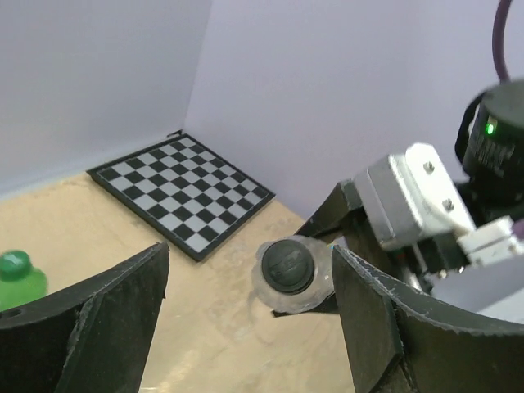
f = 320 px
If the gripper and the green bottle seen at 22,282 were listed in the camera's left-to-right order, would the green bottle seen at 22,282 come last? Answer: no
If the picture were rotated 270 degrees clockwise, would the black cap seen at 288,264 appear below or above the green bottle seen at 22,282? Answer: above
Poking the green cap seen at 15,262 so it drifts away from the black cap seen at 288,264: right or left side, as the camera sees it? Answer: right
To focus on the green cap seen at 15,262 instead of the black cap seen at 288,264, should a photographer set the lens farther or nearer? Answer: farther
